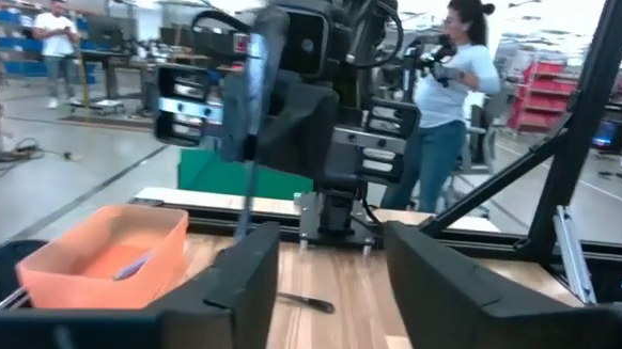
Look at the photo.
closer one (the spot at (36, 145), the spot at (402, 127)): The spot at (402, 127).
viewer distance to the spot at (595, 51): 51.2 cm.
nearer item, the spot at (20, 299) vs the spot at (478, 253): The spot at (20, 299).
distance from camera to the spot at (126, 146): 415.2 cm.
